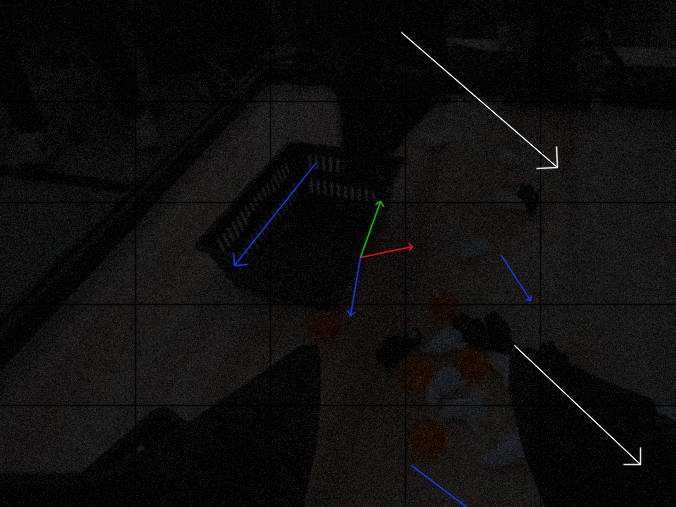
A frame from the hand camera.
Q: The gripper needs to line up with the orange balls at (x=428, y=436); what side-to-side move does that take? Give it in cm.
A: Right by 1.8 cm.
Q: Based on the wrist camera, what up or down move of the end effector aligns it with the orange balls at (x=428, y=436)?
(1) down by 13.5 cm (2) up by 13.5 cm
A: (1)
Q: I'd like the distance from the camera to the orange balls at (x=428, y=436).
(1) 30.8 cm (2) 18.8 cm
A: (1)
